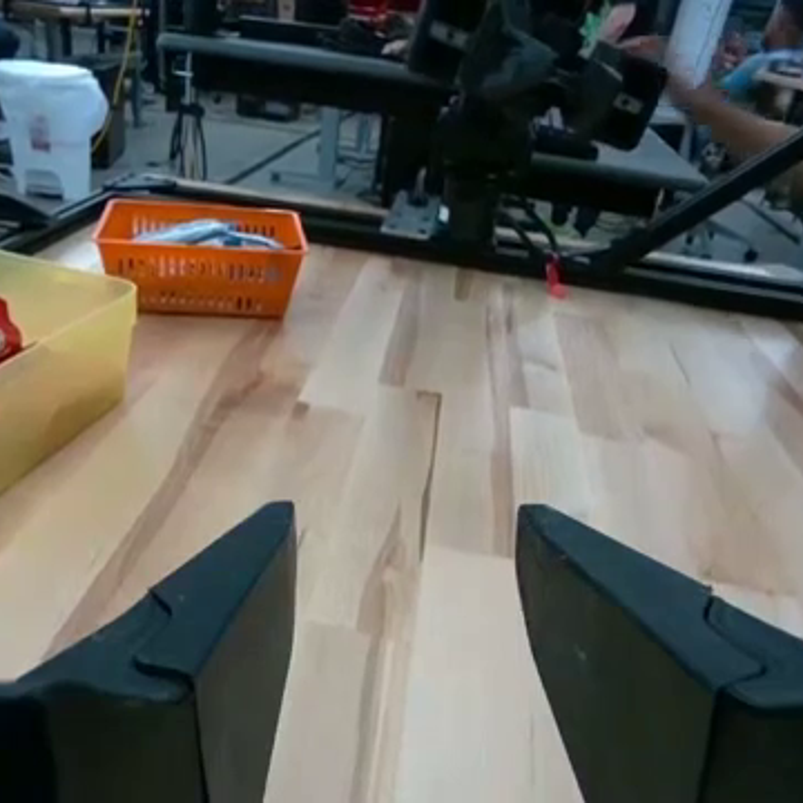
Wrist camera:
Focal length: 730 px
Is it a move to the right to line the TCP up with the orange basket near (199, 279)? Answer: No
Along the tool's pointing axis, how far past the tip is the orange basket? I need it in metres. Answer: 0.424 metres
